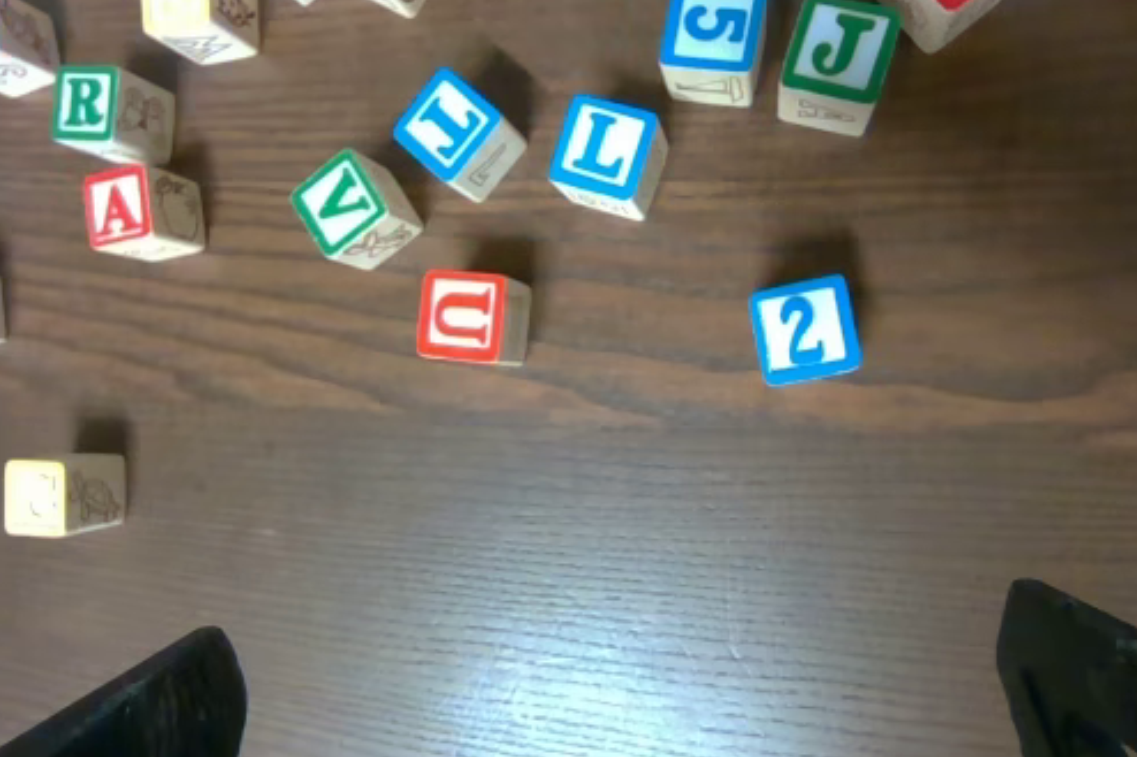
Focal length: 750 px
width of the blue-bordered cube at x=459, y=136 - 3.9 cm
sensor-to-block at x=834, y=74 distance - 22.7 cm
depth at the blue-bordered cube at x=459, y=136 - 25.5 cm
